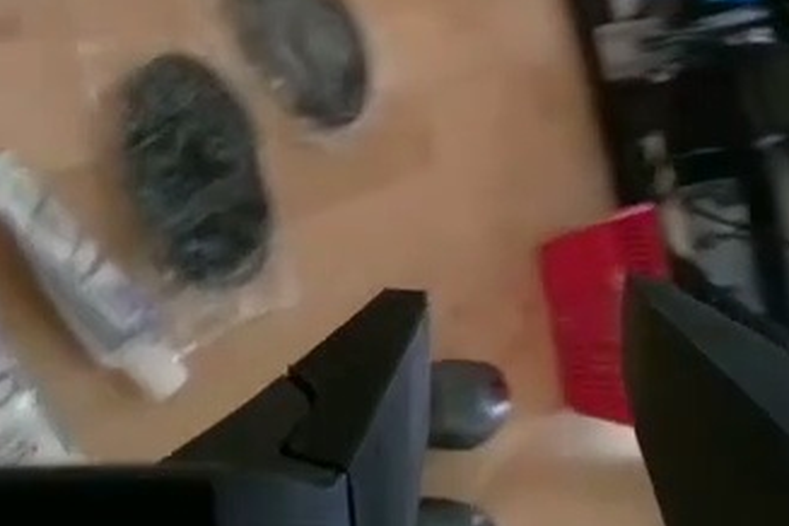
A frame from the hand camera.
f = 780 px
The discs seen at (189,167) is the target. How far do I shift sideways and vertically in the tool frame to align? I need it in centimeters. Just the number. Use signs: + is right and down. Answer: [-11, 5]
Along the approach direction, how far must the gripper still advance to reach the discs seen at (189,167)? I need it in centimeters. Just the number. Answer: 20
